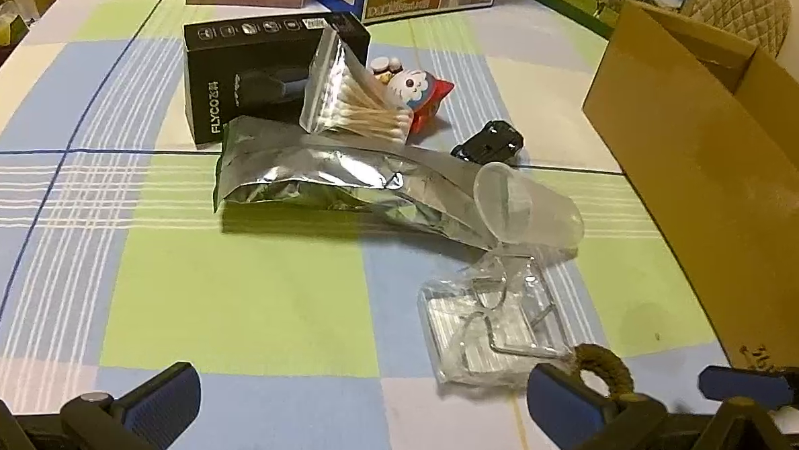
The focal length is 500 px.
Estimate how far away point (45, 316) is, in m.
0.240
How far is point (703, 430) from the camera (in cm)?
7.3
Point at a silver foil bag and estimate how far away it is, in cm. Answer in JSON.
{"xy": [271, 161], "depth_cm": 27.8}
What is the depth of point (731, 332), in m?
0.278
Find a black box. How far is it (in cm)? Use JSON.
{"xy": [245, 66], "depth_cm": 31.2}
